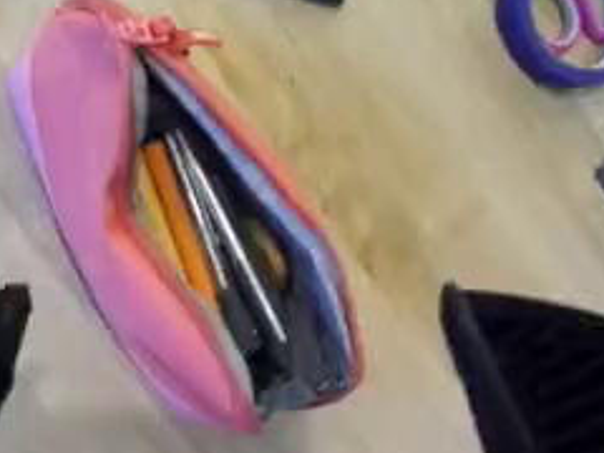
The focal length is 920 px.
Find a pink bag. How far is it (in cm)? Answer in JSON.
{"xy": [106, 84], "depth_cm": 39.6}
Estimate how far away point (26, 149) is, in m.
0.464
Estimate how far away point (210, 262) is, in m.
0.450
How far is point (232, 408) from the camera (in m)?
0.429
